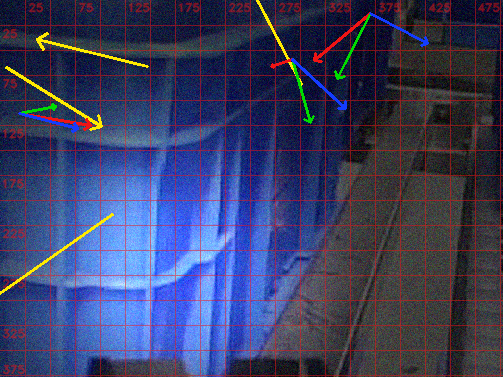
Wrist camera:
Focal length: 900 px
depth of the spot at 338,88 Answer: around 0.519 m
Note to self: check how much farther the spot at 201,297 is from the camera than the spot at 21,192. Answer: around 0.051 m
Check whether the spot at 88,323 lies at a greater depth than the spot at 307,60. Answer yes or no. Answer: no
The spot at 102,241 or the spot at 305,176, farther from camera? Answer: the spot at 305,176
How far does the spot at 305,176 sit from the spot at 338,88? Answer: around 0.060 m
